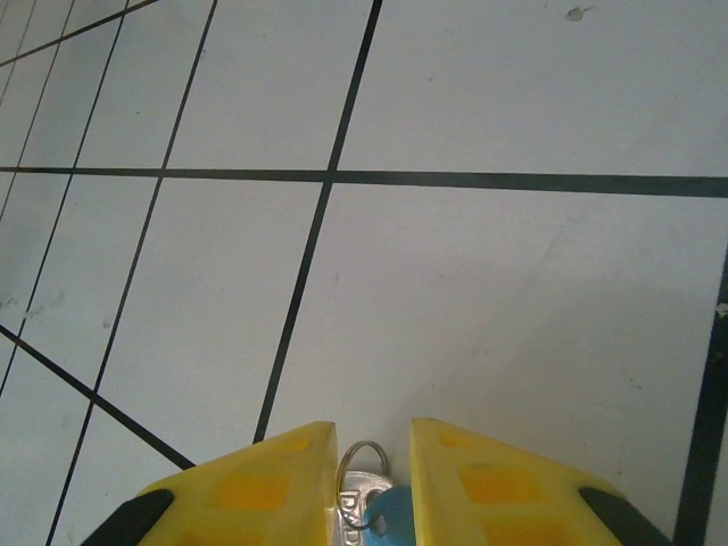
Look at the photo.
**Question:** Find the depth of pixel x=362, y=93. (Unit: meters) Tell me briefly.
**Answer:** The estimated depth of pixel x=362, y=93 from the camera is 0.137 meters.

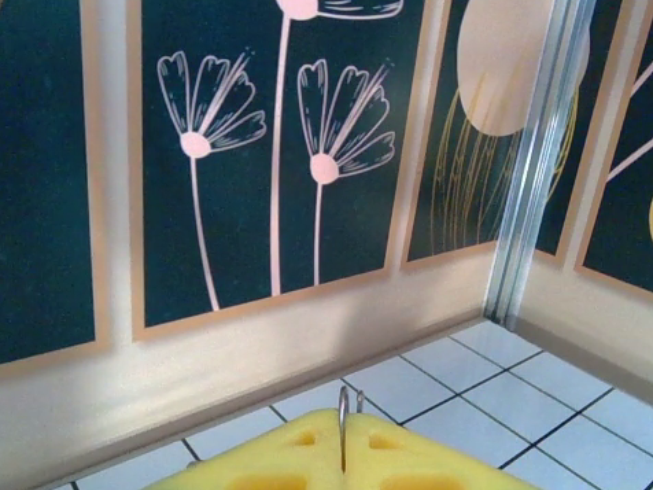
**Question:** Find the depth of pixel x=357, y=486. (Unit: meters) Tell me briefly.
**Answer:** The estimated depth of pixel x=357, y=486 from the camera is 0.067 meters.

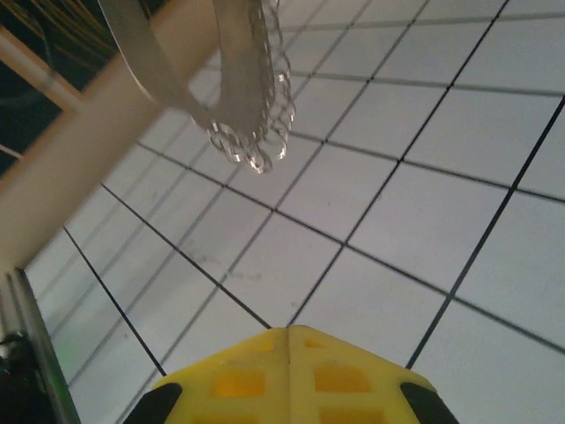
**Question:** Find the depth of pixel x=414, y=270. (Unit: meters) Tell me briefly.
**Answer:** The estimated depth of pixel x=414, y=270 from the camera is 0.278 meters.

